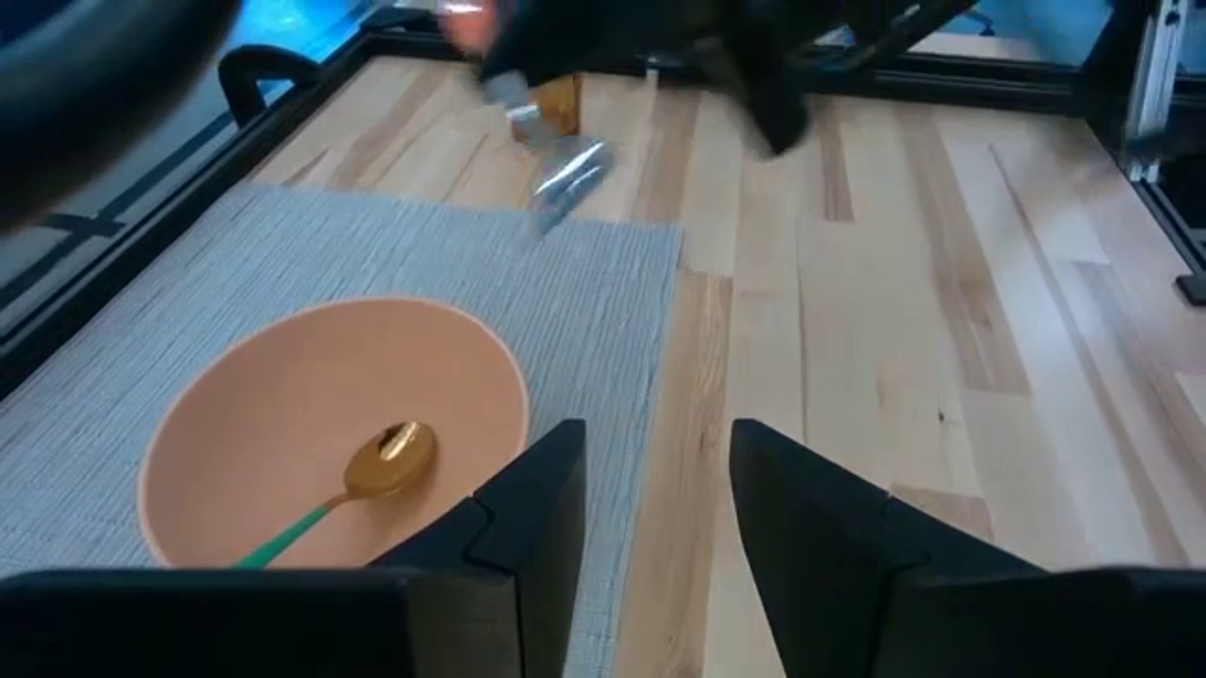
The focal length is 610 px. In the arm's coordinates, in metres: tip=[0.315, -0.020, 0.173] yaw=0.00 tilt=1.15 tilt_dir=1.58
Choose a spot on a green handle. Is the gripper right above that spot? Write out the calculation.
Green handle: pixel (291, 535)
Spot straight below the gripper: below the picture
Error right in the picture ≈ -0.133 m
Error up in the picture ≈ 0.049 m
Picture right, in the arm's axes = (cos(yaw), sin(yaw)) = (cos(0.00), sin(0.00)) = (1.000, 0.000)
Picture up, in the arm's axes = (-sin(yaw), cos(yaw)) = (0.000, 1.000)
Move = error right × picture right + error up × picture up = -0.133 × (1.000, 0.000) + 0.049 × (0.000, 1.000) = (-0.133, 0.049) m
New position = tip + move = (0.315, -0.020) + (-0.133, 0.049) = (0.182, 0.029) m
Distance to move = √((-0.133)² + 0.049²) = 0.142 m
Lined up (within 0.02 m)? 0.142 ≥ 0.02, so no
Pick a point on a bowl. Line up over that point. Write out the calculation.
Bowl: pixel (342, 434)
Spot straight below the gripper: below the picture
Error right in the picture ≈ -0.142 m
Error up in the picture ≈ 0.115 m
Picture right, in the arm's axes = (cos(yaw), sin(yaw)) = (cos(0.00), sin(0.00)) = (1.000, 0.000)
Picture up, in the arm's axes = (-sin(yaw), cos(yaw)) = (0.000, 1.000)
Move = error right × picture right + error up × picture up = -0.142 × (1.000, 0.000) + 0.115 × (0.000, 1.000) = (-0.142, 0.115) m
New position = tip + move = (0.315, -0.020) + (-0.142, 0.115) = (0.173, 0.095) m
Distance to move = √((-0.142)² + 0.115²) = 0.183 m
Lined up before moving (within 0.02 m)? 0.183 ≥ 0.02, so no
